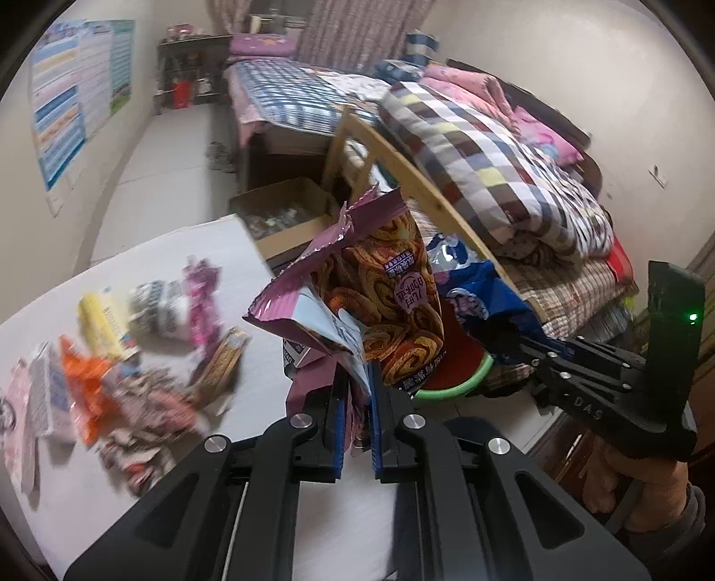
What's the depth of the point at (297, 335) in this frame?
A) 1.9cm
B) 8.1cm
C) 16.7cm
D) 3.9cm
B
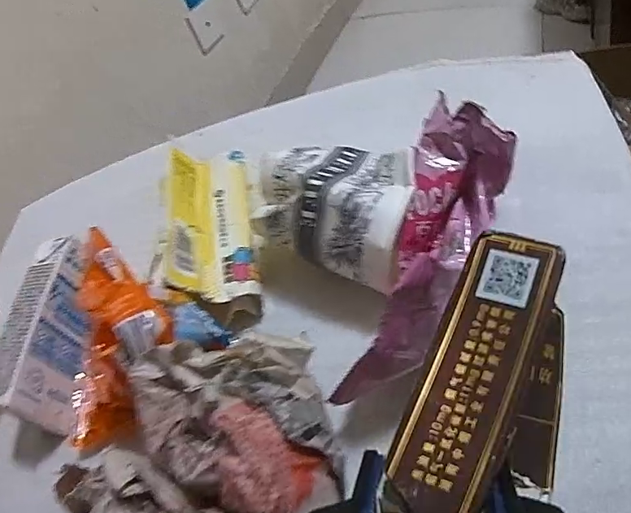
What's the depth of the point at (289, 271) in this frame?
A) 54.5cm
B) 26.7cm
B
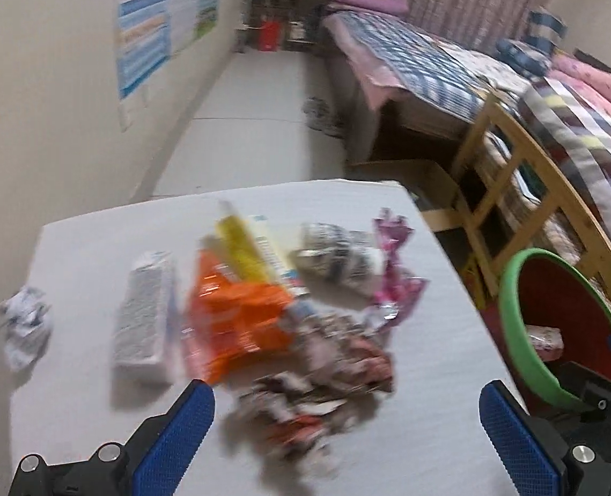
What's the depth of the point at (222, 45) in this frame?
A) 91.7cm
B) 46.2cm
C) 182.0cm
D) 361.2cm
C
